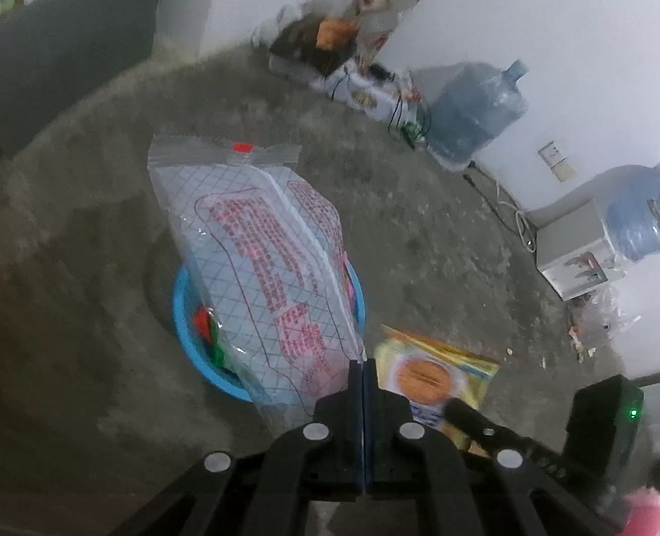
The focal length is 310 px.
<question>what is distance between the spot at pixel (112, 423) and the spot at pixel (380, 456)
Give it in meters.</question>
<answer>0.530 m</answer>
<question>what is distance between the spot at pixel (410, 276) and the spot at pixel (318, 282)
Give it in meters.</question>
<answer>0.679 m</answer>
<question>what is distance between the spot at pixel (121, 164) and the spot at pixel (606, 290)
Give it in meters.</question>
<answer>1.957 m</answer>
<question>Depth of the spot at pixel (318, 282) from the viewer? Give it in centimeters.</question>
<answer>12.3 cm</answer>
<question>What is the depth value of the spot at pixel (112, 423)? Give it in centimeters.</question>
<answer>37.6 cm</answer>
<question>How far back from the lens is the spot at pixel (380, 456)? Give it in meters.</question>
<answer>0.066 m</answer>
